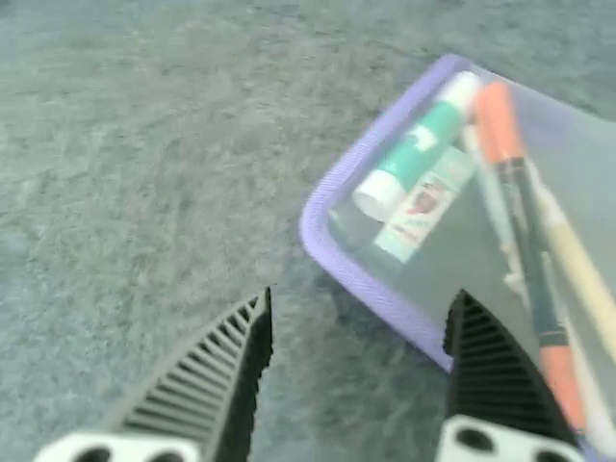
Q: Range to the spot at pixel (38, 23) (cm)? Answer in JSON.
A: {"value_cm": 27.4}
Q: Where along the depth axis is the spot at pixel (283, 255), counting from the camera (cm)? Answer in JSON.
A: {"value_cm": 19.5}
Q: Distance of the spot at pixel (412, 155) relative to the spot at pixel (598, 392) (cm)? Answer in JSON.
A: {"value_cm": 11.5}
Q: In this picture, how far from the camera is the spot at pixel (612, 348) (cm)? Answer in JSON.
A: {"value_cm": 16.5}
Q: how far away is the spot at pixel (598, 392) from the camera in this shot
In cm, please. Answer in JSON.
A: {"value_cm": 16.1}
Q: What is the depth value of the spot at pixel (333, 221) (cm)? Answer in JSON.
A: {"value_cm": 19.5}
